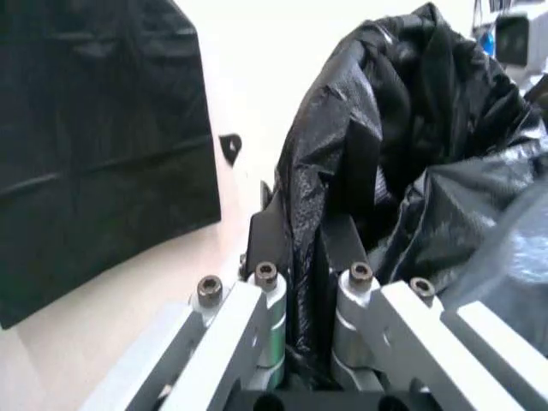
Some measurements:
Please compute the straight-line distance between point (252,128) and point (41,95). In m, please. Number only.
Answer:
0.326
Am I right that point (41,95) is closer to the camera than point (325,271), or not? Return a boolean.
Answer:
False
Estimate depth: point (252,128). In m, please. Number only.
Answer:
0.548
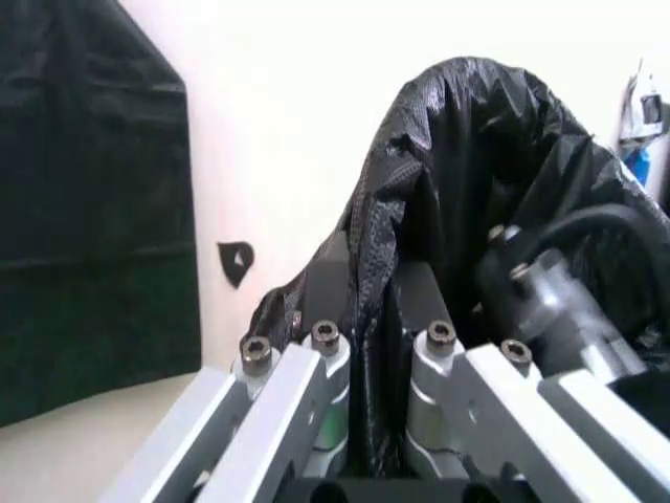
Please compute the straight-line distance between point (421,170) and the garbage bag at (460,157). In m, please. Number only.
Answer:
0.038
Am I right that the garbage bag at (460,157) is closer to the camera than point (152,209), or not? Return a boolean.
Answer:
True
Estimate depth: point (181,314). In m, please. Number only.
Answer:
0.377
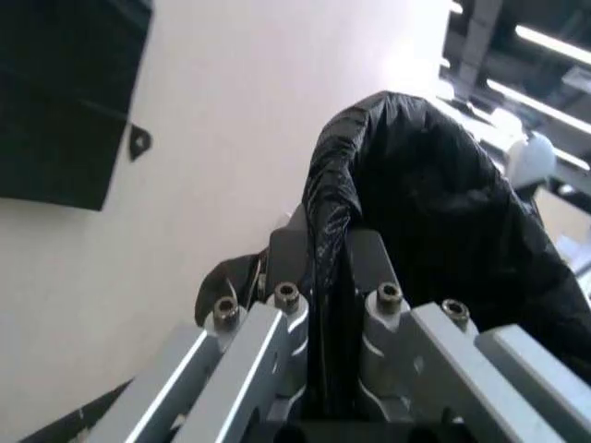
Please compute the straight-line distance between point (430,349) and point (315,186). In m, please. Number only.
Answer:
0.072
Am I right that point (253,175) is closer to the camera than point (227,324), or not? Return a boolean.
Answer:
False
Estimate depth: point (315,186). In m, please. Number only.
Answer:
0.128
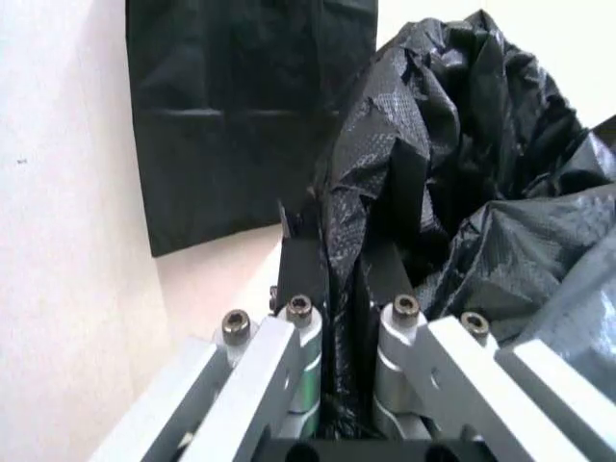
Please compute the straight-line distance between point (211,379) and point (418,114). In m, please. Number only.
Answer:
0.103
Am I right that point (418,114) is closer to the camera than point (294,64), or not? Return a boolean.
Answer:
True
Estimate depth: point (261,289). In m, please. Number only.
Answer:
0.480
